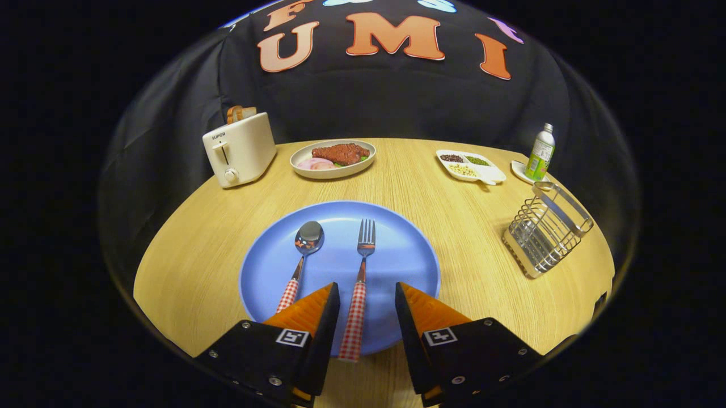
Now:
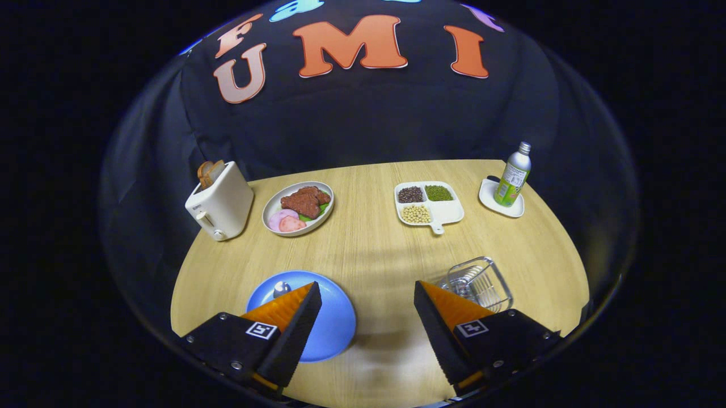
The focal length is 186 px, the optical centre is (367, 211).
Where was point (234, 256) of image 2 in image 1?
[243, 201]
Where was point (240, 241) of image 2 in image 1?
[253, 187]
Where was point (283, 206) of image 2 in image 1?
[315, 155]
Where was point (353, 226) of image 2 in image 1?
[399, 176]
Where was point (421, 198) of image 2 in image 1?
[462, 162]
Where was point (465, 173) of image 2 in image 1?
[494, 155]
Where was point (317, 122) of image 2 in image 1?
[355, 95]
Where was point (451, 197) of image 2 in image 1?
[490, 165]
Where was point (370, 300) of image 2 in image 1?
[438, 242]
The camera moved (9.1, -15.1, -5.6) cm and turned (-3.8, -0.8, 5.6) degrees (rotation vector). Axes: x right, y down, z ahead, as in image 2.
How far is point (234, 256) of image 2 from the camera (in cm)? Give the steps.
Match in image 1: (243, 201)
Lens distortion: too large to triangulate
Depth ~ 37.3 cm
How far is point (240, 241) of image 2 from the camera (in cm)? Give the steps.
Match in image 1: (253, 187)
Lens distortion: too large to triangulate
Depth ~ 41.2 cm
